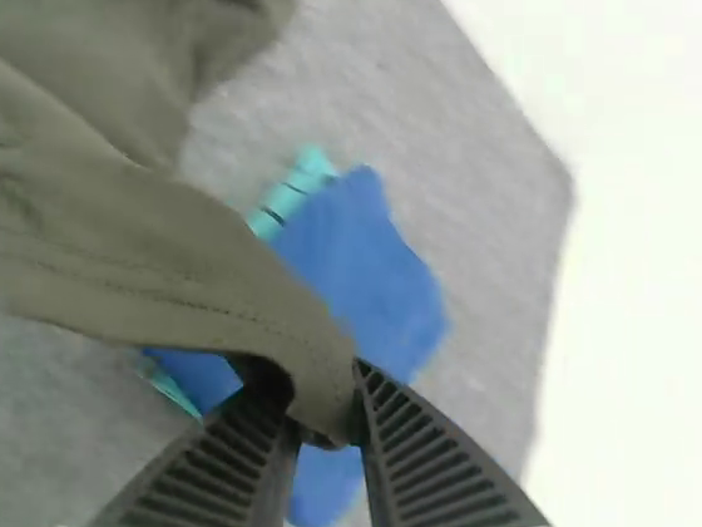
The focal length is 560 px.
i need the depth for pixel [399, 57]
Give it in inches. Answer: Pixel [399, 57] sits about 18.0 inches away.
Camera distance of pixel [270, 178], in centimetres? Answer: It's 35.2 centimetres away.
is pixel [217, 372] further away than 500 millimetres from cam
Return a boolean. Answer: False
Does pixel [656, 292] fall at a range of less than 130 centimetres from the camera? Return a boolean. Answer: True
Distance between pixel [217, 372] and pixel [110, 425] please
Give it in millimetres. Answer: I'd say 60 millimetres.
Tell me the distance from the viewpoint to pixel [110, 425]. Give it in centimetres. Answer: Roughly 27.0 centimetres from the viewpoint.
